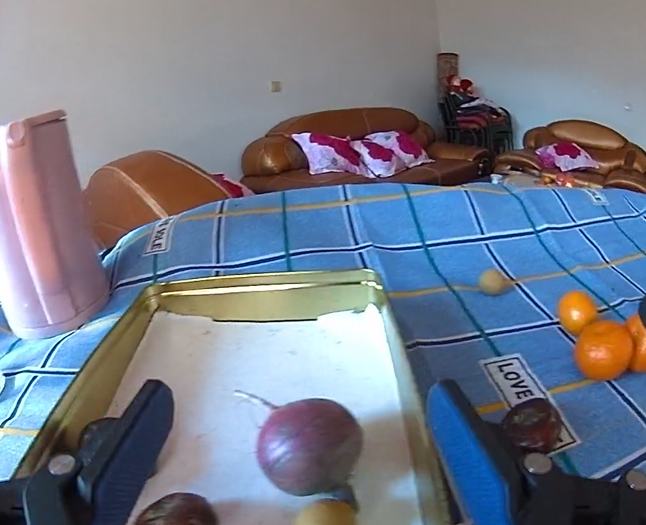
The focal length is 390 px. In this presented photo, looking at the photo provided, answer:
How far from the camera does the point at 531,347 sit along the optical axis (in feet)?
0.890

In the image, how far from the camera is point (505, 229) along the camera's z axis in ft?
1.429

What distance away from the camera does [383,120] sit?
3.247 metres

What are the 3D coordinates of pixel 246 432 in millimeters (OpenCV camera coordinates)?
(-45, 102, 212)

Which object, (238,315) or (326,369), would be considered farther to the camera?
(238,315)

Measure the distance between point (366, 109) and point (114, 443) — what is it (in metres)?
3.452

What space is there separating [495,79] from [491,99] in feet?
0.817

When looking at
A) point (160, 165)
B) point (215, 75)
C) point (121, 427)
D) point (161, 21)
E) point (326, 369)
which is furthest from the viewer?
point (215, 75)

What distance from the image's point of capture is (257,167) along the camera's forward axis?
260.7 centimetres

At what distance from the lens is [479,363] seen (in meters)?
0.262

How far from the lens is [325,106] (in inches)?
123.87

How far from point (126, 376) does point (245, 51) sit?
9.357 ft

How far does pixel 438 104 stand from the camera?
417.2 cm

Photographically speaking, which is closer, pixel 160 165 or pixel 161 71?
pixel 160 165

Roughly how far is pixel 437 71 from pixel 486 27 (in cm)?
84.7

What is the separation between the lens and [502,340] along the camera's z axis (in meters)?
0.283

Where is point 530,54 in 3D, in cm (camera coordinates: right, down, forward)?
(227.2, -227.6, 331.9)

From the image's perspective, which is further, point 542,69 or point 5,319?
point 542,69

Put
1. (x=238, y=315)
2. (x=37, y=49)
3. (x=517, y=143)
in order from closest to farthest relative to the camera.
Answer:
(x=238, y=315) < (x=37, y=49) < (x=517, y=143)

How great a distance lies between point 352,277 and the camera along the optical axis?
30.4 centimetres

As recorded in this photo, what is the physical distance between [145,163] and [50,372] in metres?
1.222

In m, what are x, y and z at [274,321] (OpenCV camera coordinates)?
(-0.042, 0.050, 0.325)

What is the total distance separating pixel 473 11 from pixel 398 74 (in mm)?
1376
